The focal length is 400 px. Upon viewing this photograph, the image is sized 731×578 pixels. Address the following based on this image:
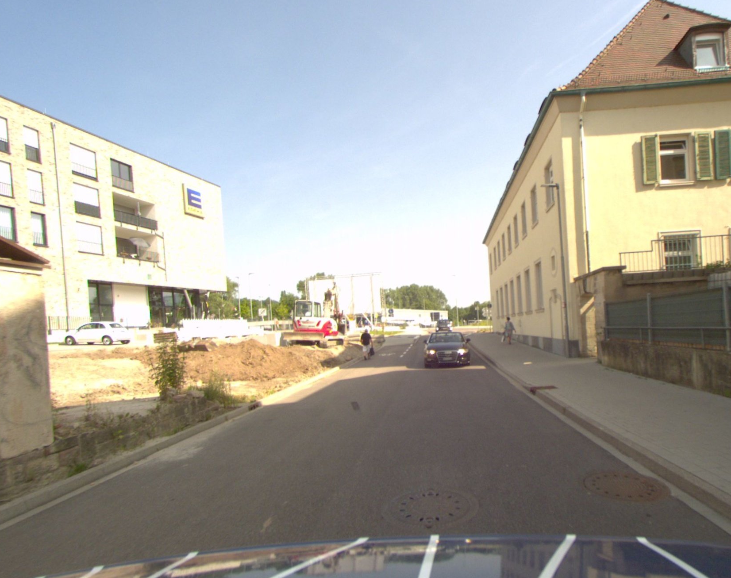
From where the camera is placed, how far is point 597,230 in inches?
520

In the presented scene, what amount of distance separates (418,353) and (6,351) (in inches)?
755

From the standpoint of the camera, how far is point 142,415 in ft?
23.3

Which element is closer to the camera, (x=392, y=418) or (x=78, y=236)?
(x=392, y=418)

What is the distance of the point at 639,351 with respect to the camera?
323 inches

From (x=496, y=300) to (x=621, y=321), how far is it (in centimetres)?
2374

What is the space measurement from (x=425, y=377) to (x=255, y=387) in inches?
208

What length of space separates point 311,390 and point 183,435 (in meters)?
5.50

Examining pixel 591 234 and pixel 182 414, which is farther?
pixel 591 234

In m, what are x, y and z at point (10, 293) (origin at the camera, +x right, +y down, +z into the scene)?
(-3.76, 0.10, 5.18)

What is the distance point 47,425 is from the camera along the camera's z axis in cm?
543

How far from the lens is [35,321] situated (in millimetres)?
5375

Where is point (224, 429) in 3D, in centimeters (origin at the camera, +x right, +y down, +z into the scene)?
(-268, 280, 828)

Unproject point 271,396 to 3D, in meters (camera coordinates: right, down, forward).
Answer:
(-2.44, 2.96, 11.30)

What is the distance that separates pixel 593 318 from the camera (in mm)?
12591

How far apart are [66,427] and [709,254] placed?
1752 cm

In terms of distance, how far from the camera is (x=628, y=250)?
13.0m

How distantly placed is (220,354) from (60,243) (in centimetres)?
2816

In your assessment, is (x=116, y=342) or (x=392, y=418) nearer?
(x=392, y=418)

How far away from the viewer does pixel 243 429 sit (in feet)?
26.8

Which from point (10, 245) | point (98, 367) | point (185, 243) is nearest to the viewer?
point (98, 367)

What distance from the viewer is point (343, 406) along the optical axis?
9.42 m

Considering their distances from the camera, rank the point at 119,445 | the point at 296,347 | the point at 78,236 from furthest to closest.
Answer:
the point at 78,236
the point at 296,347
the point at 119,445
